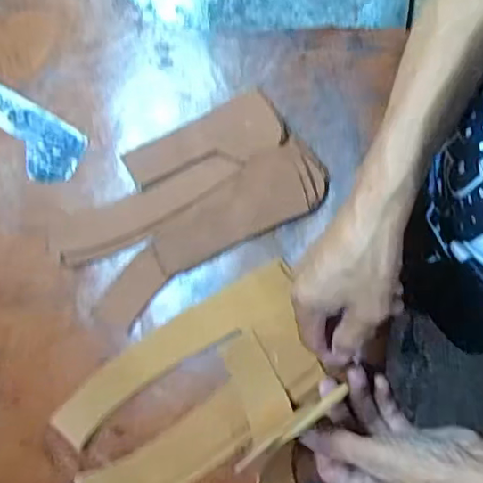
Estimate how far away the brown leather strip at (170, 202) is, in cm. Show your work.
Edges: (51, 238), (318, 161)
Physical span: about 23.3 cm
Span in pixels = sqrt((318 - 51)^2 + (238 - 161)^2) = 278 px
Focal length: about 550 px
Distance from the camera = focal length * physical span / span in pixels = 550 * 23.3 / 278 = 46.1 cm
